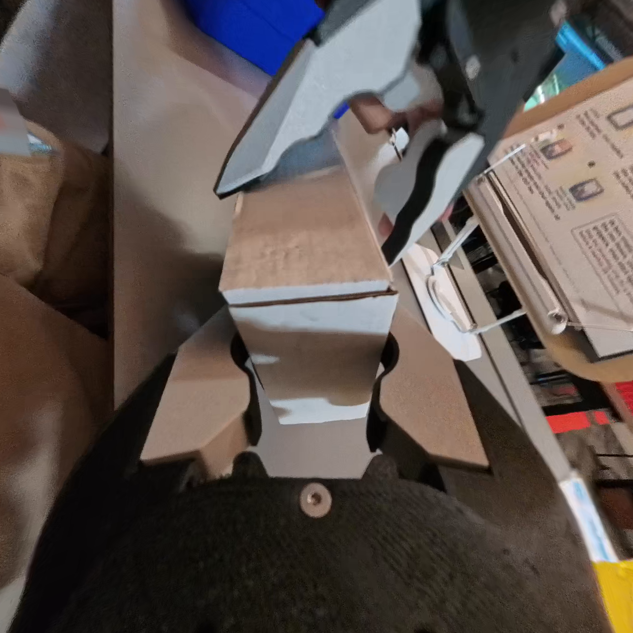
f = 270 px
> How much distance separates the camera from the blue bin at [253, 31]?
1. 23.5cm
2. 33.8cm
2
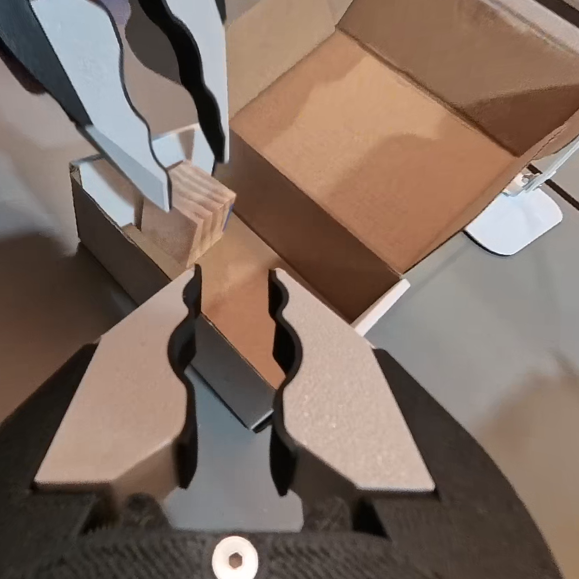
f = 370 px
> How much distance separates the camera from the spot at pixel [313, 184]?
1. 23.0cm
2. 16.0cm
1
